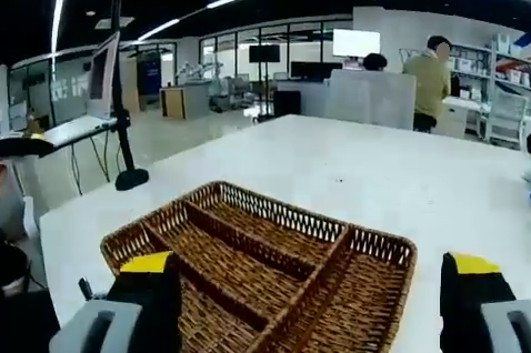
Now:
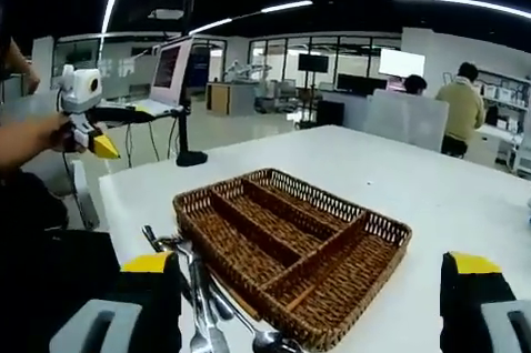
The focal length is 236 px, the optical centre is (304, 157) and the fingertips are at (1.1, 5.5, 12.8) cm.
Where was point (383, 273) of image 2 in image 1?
[395, 320]
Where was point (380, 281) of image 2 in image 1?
[392, 332]
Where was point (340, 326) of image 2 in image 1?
out of view
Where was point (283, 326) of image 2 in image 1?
out of view
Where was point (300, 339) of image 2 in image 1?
out of view
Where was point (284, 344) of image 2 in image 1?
out of view
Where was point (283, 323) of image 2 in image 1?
out of view
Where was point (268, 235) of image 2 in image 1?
[218, 289]
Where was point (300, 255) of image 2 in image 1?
[266, 317]
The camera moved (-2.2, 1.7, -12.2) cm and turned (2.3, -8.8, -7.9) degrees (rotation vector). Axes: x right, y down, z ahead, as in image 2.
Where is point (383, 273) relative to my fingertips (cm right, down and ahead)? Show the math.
In image 1: (395, 320)
Lens distortion: too large to triangulate
Estimated depth ≈ 25.7 cm
Right of the camera ≈ 9.9 cm
Down from the camera ≈ 14.6 cm
From the fingertips = (right, down, depth) - fingertips = (9.9, 14.6, 25.7) - (1.1, 5.5, 12.8) = (8.8, 9.1, 12.9) cm
Between the fingers? no
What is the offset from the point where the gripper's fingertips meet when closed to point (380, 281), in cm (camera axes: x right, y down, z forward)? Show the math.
In image 1: (392, 332)
Lens distortion: too large to triangulate
Estimated depth ≈ 25.2 cm
Right of the camera ≈ 9.4 cm
Down from the camera ≈ 15.5 cm
From the fingertips = (right, down, depth) - fingertips = (9.4, 15.5, 25.2) - (1.1, 5.5, 12.8) = (8.3, 10.0, 12.4) cm
Between the fingers? no
